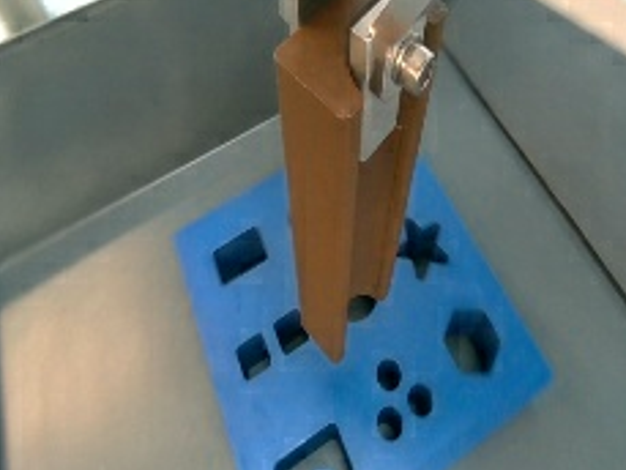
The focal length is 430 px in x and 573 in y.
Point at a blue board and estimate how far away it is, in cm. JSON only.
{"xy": [438, 364], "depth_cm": 32.1}
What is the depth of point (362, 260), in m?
0.205
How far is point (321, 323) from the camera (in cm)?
21.3
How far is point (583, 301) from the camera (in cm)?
38.6
